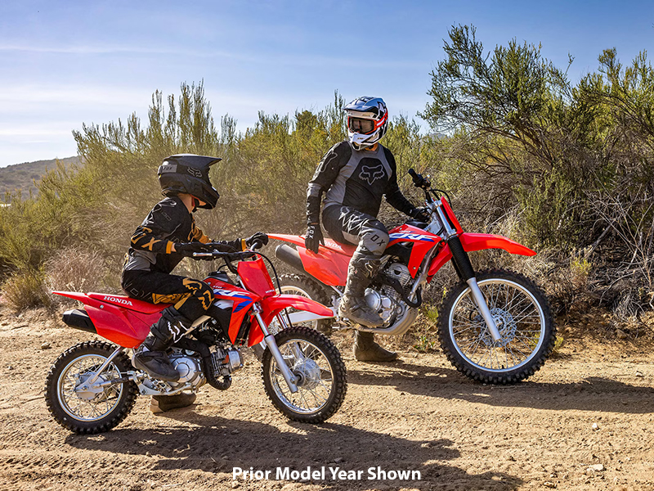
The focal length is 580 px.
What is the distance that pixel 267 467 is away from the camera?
357cm

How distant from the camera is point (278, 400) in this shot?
4.32m

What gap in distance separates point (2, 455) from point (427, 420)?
9.80 feet

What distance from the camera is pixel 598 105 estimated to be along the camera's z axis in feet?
26.1

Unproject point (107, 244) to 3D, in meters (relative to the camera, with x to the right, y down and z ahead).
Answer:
(-4.09, -0.02, 10.86)

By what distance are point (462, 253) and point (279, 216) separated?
530 centimetres

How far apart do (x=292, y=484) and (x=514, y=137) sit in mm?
6535

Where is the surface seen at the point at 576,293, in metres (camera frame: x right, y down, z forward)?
(2.98, 0.57, 6.95)

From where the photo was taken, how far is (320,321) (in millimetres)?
6293

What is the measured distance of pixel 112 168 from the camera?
10602 millimetres

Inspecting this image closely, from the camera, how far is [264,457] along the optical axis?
3.71 metres

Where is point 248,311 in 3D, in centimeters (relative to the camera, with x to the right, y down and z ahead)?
(-57, 48, 422)

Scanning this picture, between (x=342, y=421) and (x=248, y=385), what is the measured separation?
54.6 inches

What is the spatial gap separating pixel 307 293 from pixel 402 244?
1.32 metres

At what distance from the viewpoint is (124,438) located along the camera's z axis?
4.21 meters

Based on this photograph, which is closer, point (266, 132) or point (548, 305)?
point (548, 305)

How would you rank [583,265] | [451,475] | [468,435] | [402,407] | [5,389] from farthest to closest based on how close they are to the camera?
[583,265] → [5,389] → [402,407] → [468,435] → [451,475]

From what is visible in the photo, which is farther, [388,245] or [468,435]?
[388,245]

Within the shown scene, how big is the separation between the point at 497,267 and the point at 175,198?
447cm

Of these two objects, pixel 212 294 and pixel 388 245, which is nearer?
pixel 212 294

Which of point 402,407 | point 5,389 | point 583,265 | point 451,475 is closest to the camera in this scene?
point 451,475

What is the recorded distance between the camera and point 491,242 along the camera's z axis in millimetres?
5207

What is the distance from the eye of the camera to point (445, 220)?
523 cm
